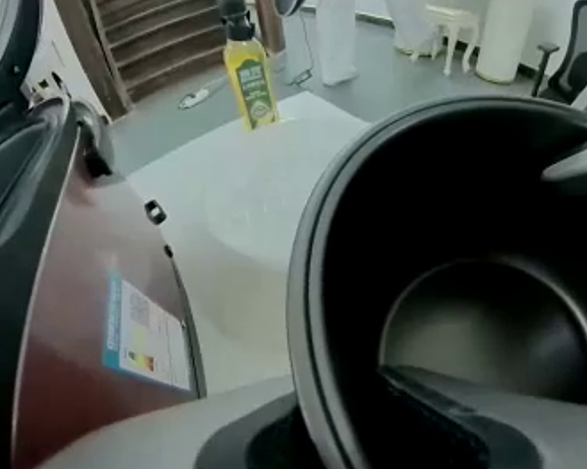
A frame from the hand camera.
sensor-to-spot at <380, 29> distance	224.3 centimeters
range the spot at <124, 139> to the spot at <243, 91>	178.7 centimeters
larger camera distance the spot at <124, 139> or the spot at <243, 91>	the spot at <124, 139>
the spot at <273, 125> ↔ the spot at <156, 380> distance	35.4 centimeters
3D distance between the spot at <380, 29> and the spot at <247, 156>	284.3 centimeters
distance from camera to the spot at <247, 156>	39.4 centimeters
the spot at <222, 98> distance from viewpoint	169.4 centimeters
